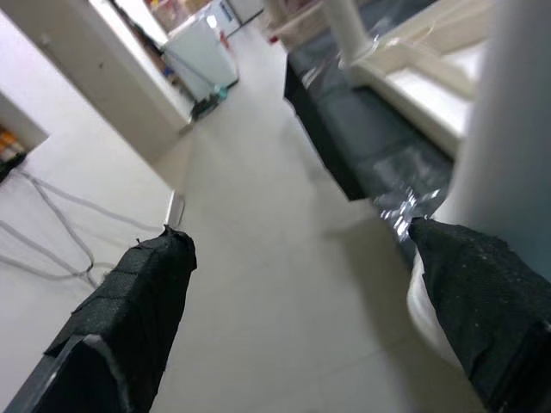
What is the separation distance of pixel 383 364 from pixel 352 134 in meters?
0.723

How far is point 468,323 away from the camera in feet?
0.249

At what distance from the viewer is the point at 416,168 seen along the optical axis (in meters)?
0.314

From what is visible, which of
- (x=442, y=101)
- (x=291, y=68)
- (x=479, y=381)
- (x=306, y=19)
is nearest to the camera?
(x=479, y=381)

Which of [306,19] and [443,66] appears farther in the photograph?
[306,19]

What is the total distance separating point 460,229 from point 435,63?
0.358 meters

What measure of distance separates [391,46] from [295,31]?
29.44 inches

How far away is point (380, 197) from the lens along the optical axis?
315mm

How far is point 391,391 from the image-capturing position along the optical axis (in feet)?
2.809

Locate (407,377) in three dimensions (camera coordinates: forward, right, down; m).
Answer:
(0.858, 0.317, 0.417)

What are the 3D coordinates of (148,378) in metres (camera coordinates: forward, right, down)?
(0.073, -0.027, 0.036)

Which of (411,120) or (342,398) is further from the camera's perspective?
(342,398)

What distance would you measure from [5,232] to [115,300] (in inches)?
52.24

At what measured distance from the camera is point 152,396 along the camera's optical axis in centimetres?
7.8

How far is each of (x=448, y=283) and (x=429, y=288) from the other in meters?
0.011

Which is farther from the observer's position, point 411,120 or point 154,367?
point 411,120

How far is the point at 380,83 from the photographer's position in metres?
0.411

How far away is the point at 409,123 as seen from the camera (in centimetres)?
36.0

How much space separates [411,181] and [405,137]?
0.067 metres

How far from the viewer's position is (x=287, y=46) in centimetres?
109.3

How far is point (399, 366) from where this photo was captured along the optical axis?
2.892 feet

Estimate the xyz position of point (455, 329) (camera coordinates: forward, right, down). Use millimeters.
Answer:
(82, 41, 29)

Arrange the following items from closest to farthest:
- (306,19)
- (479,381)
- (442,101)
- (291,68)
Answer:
(479,381) → (442,101) → (291,68) → (306,19)
